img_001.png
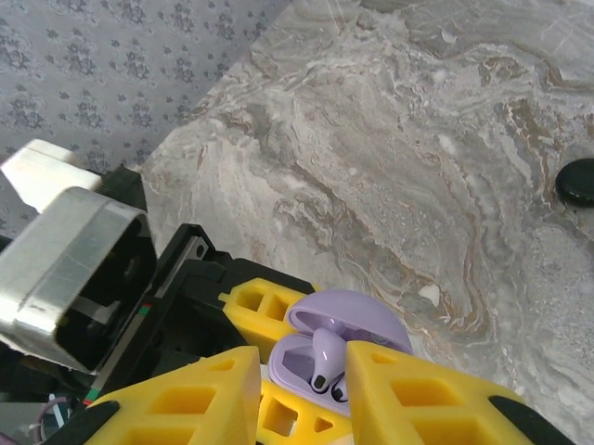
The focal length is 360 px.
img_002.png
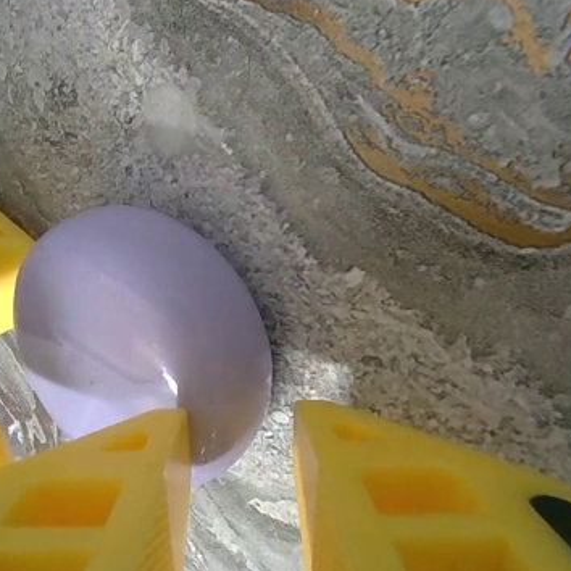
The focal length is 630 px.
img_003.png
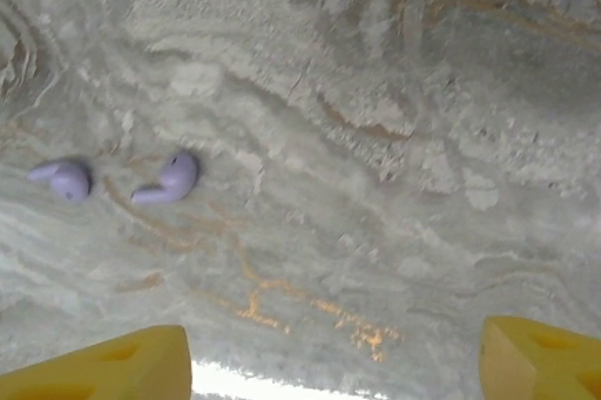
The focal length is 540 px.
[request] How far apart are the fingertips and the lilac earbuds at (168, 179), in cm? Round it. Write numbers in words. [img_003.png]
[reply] fourteen centimetres
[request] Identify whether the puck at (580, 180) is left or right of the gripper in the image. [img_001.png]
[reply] right
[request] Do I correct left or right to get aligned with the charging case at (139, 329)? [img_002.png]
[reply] left
